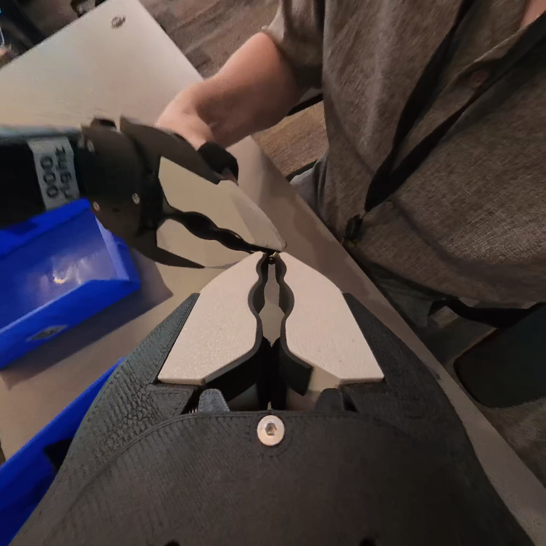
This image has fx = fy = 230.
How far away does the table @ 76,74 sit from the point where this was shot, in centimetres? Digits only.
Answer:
47.6
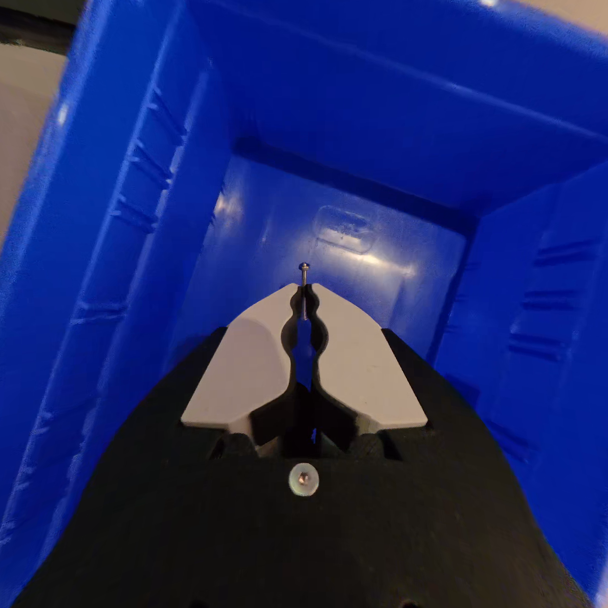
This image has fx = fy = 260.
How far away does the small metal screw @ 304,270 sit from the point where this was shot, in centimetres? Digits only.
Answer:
13.6
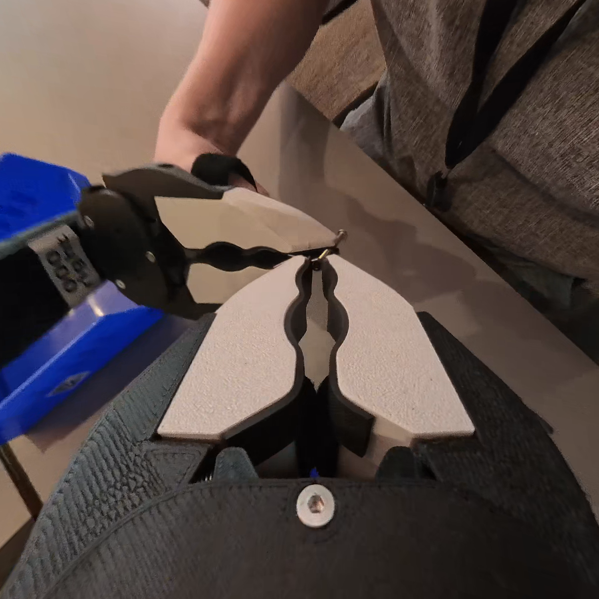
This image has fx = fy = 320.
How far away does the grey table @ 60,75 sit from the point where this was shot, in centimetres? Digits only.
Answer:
45.9
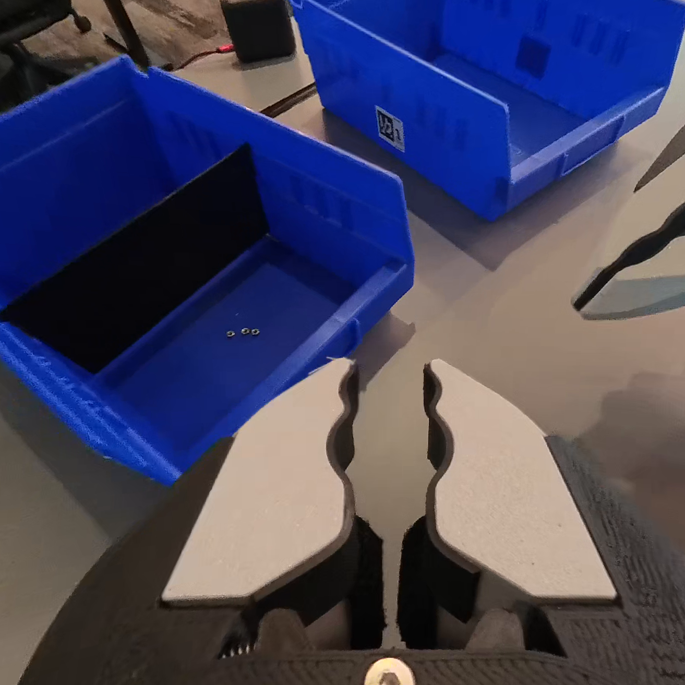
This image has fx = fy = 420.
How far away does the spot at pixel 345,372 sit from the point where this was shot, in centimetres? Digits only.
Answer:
11.8
